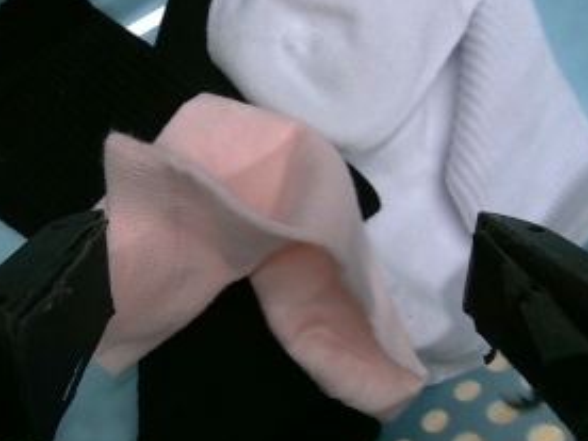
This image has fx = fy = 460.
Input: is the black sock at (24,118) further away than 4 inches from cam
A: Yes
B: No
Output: A
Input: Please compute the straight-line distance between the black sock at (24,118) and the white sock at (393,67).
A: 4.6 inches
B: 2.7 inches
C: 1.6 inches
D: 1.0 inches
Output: A
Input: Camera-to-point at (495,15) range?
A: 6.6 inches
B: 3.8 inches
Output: A
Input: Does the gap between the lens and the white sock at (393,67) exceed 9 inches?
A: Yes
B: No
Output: B
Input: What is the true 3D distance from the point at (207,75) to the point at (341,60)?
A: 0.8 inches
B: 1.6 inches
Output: B
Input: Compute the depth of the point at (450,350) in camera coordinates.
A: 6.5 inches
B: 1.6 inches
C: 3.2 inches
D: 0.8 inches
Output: A
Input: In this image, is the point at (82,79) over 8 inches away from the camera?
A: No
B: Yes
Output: A
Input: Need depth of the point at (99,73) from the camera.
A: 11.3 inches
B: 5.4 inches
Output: B
